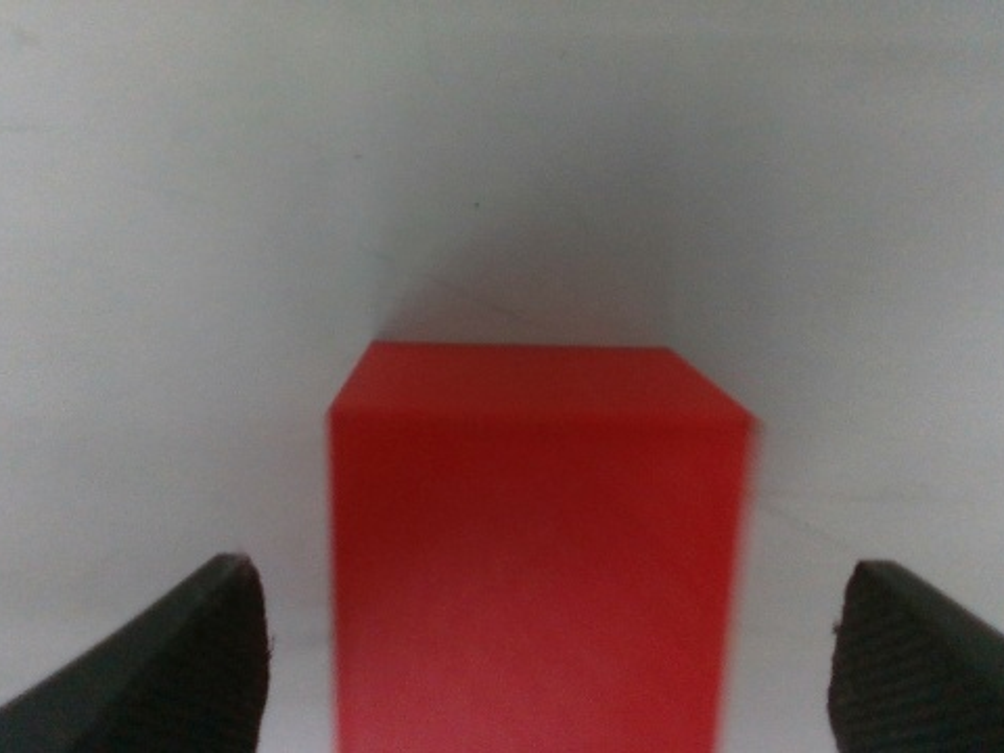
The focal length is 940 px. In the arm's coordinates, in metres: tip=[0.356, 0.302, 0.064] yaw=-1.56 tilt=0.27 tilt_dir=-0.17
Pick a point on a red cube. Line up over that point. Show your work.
Red cube: at (538, 532)
Where the gripper would land: (540, 636)
Gap right in the picture ≈ -0.001 m
Gap up in the picture ≈ 0.016 m
Picture right, in the arm's axes = (cos(yaw), sin(yaw)) = (cos(-1.56), sin(-1.56)) = (0.011, -1.000)
Picture up, in the arm's axes = (-sin(yaw), cos(yaw)) = (1.000, 0.011)
Move = gap right * picture right + gap up * picture up = -0.001 * (0.011, -1.000) + 0.016 * (1.000, 0.011) = (0.016, 0.001) m
Target = tip + move = (0.356, 0.302) + (0.016, 0.001) = (0.372, 0.303) m
Length of the move = sqrt(0.016^2 + 0.001^2) = 0.016 m
Already lined up (within 0.02 m)? 0.016 < 0.02, so yes
